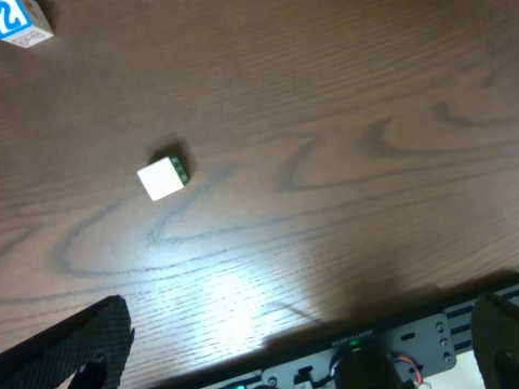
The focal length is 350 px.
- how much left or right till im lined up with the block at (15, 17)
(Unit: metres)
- left: 0.220 m
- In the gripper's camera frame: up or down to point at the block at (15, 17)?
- up
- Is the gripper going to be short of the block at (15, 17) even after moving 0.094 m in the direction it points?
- yes
